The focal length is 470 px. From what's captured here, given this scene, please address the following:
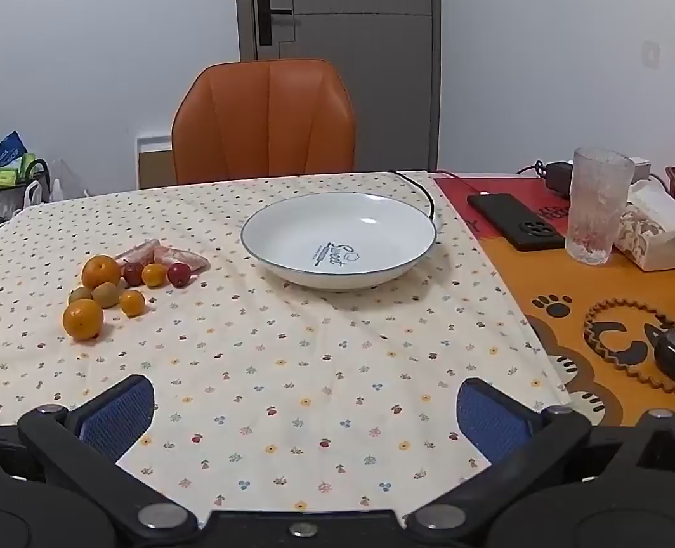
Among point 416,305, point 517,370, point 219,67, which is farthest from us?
point 219,67

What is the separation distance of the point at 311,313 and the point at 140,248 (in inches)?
8.91

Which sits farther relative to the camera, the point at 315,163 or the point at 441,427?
the point at 315,163

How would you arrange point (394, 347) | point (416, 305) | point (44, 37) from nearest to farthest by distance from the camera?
point (394, 347)
point (416, 305)
point (44, 37)

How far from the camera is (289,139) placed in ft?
3.965

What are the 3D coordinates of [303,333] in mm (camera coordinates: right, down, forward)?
(-29, 51, 404)

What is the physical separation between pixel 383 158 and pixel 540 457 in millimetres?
2220

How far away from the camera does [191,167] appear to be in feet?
3.810

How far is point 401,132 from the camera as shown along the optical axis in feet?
7.049

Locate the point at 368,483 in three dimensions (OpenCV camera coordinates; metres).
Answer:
(0.021, 0.130, 0.274)

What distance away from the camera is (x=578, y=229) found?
20.09 inches

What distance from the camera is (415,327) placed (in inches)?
16.33

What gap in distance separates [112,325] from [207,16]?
1.828 meters

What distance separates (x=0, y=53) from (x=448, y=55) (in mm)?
2094

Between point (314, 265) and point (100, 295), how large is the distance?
0.226 m

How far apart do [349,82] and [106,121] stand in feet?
3.721

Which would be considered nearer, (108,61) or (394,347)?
(394,347)

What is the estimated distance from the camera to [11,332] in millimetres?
399

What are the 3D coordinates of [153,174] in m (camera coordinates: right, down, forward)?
(-0.813, -0.445, 1.961)

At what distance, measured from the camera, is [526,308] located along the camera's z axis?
44.0cm

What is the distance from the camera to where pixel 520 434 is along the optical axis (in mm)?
94

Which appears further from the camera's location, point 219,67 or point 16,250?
point 219,67

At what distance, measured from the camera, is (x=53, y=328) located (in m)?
0.405
